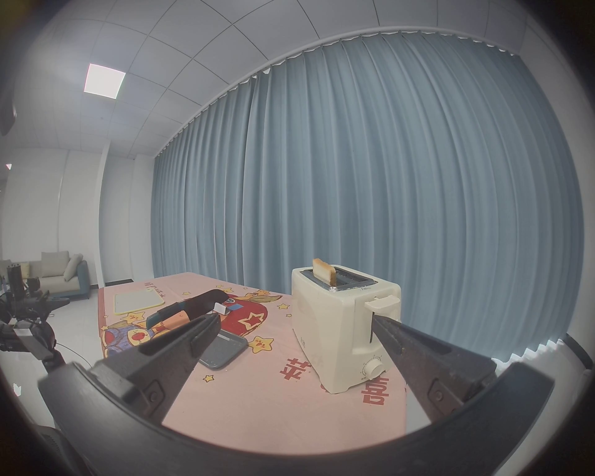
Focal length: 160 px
Prompt: Which is the more faraway one, the surface at <183, 153> or the surface at <154, 255>?
Response: The surface at <154, 255>

Prompt: Which is further off, the surface at <244, 280> or the surface at <224, 103>?
Response: The surface at <224, 103>

Prompt: Is the surface at <252, 236> out past 0.78 m from the camera? Write 1 for yes and 0 for no.
Response: 1

